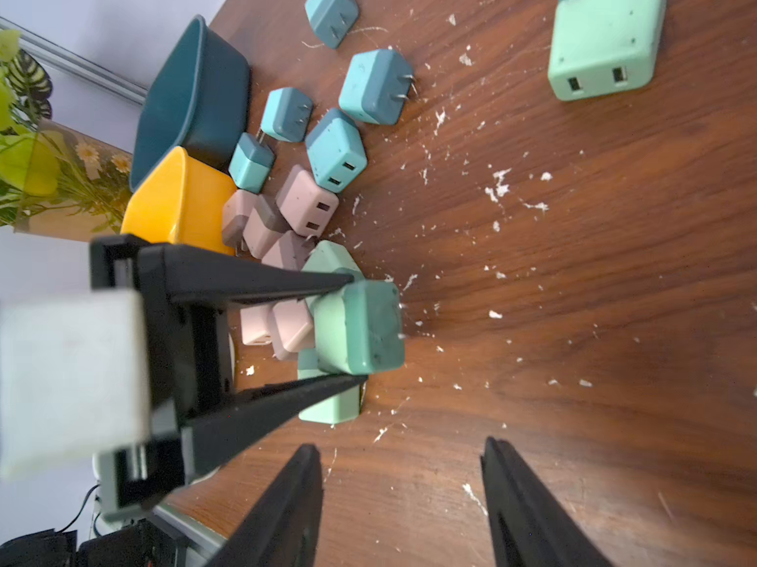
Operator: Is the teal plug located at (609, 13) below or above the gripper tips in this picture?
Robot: above
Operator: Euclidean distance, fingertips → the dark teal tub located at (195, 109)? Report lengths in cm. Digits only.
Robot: 42.4
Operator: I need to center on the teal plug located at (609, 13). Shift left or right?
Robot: right
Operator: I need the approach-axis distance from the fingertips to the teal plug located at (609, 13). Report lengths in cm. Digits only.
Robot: 11.4
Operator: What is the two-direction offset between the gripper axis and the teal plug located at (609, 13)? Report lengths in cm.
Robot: right 9.3, up 12.0
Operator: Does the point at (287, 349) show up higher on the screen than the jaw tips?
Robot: yes
